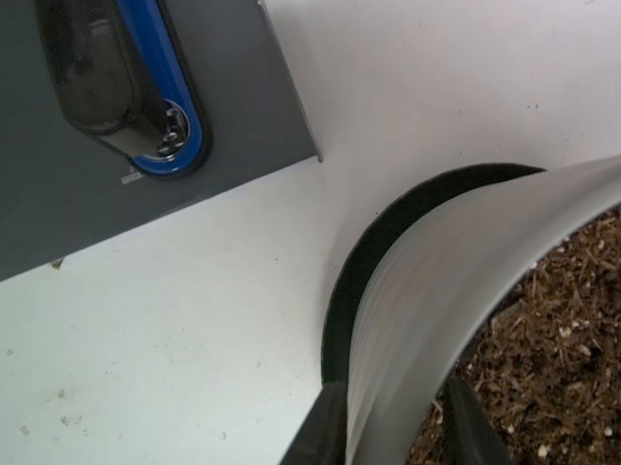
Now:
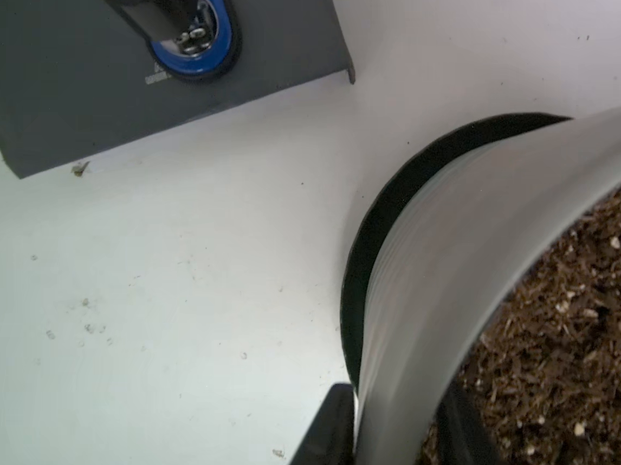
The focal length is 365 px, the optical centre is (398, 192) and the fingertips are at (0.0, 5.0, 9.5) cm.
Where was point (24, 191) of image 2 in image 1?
[1, 290]
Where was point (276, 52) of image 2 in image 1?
[245, 146]
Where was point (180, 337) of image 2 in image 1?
[157, 422]
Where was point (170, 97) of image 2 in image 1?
[145, 195]
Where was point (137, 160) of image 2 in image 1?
[114, 248]
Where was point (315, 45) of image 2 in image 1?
[282, 138]
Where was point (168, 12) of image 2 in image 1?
[142, 132]
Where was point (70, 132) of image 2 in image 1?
[47, 235]
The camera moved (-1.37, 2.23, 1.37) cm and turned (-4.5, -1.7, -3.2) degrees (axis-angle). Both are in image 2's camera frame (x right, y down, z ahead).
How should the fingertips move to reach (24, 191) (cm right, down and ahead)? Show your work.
Same point in image 1: (1, 290)
Lens distortion: small, but non-square pixels can throw off triangulation
Depth ≈ 21.0 cm
Right of the camera = (x - centre x) * depth / focal length = (24 - 398) * 21.0 / 365 = -21.5 cm
Down from the camera = (y - centre y) * depth / focal length = (191 - 192) * 21.0 / 365 = -0.1 cm
Offset = (right, down, depth) - fingertips = (-21.5, -0.1, 21.0) - (0.0, 5.0, 9.5) = (-21.5, -5.1, 11.5) cm
Would the fingertips close on that exact spot? no
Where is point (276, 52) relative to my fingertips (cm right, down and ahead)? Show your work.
Same point in image 1: (245, 146)
Lens distortion: small, but non-square pixels can throw off triangulation
Depth ≈ 18.1 cm
Right of the camera ≈ -6.1 cm
Down from the camera ≈ -6.5 cm
Offset = (right, down, depth) - fingertips = (-6.1, -6.5, 18.1) - (0.0, 5.0, 9.5) = (-6.1, -11.5, 8.6) cm
Would the fingertips close on that exact spot? no
